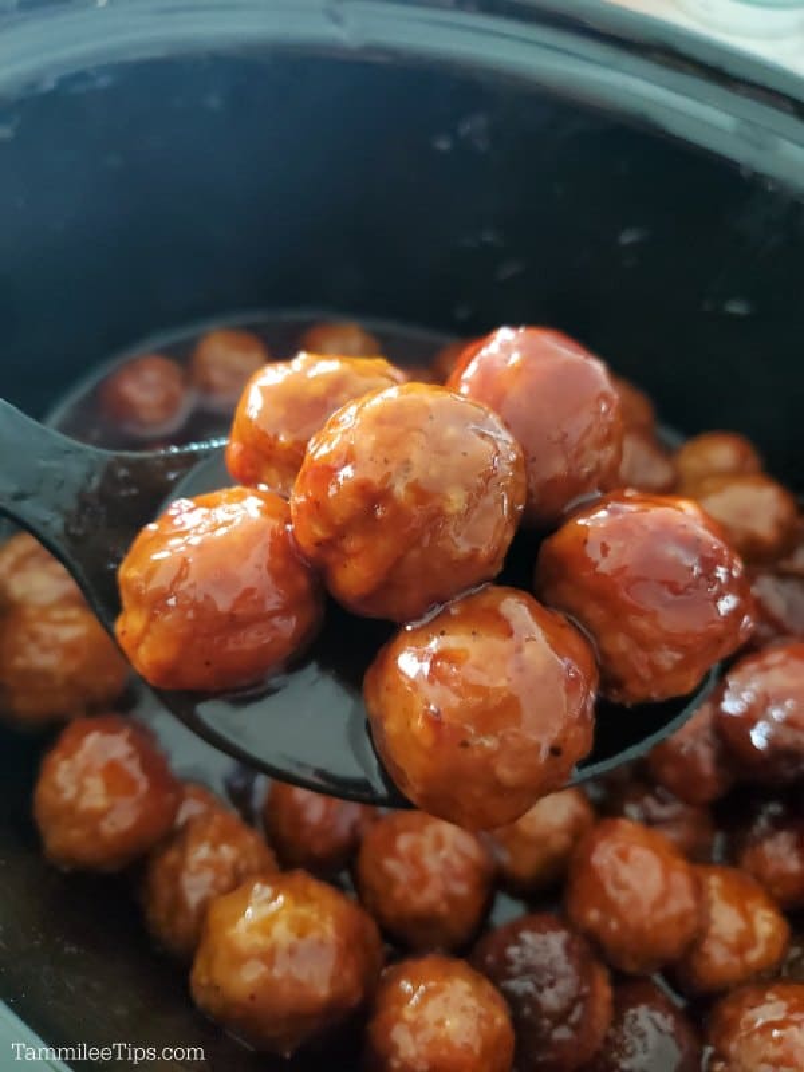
**Question:** Is the camera more than 40 centimeters away from the shiny red-brown meatball @ <481, 706>? Write 1 for yes and 0 for no.
**Answer:** 0

**Question:** What's the camera depth reading for the surface at <433, 533>, in cm?
**Answer:** 18.8

**Question:** Find the distance between the surface at <73, 710> and the camera. Report lengths in cm.
**Answer:** 24.9

**Question:** Which of the surface at <437, 757> and the surface at <651, 48> is at the front, depth-wise?
**Answer:** surface at <437, 757>

**Question:** In the actual world, the shiny red-brown meatball @ <481, 706> is how far from the surface at <437, 757>, in cm?
**Answer:** 0.8

